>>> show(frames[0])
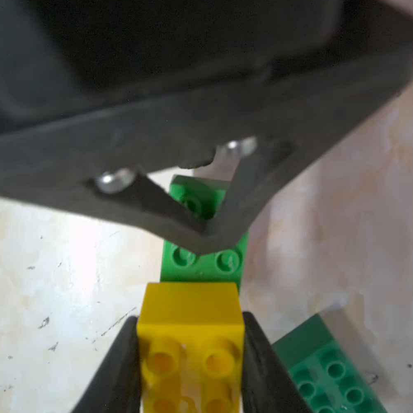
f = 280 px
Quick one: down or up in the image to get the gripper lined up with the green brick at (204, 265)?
Up.
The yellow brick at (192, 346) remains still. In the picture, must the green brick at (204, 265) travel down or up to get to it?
Down.
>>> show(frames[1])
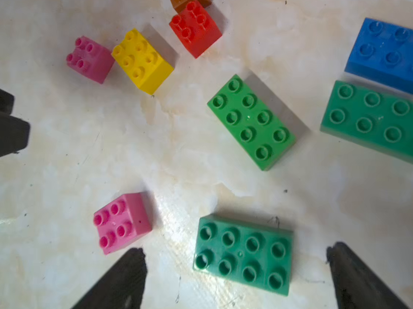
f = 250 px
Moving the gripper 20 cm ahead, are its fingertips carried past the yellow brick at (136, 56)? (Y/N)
Y.
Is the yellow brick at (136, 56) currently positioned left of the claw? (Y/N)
Y.
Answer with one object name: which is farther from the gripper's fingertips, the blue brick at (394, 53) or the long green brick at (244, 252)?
The blue brick.
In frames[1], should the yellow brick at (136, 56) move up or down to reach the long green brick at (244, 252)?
Down.
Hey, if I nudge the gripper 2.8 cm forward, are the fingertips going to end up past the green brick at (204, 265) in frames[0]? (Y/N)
Y.
